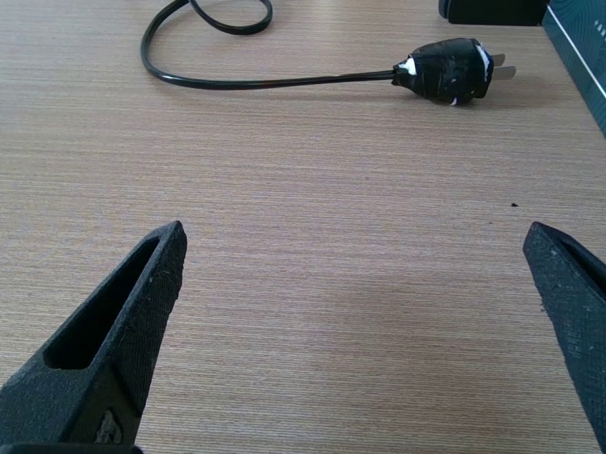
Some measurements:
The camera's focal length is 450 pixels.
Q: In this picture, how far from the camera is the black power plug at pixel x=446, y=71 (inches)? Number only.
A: 8.4
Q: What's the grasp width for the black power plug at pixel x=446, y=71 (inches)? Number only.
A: 1.2
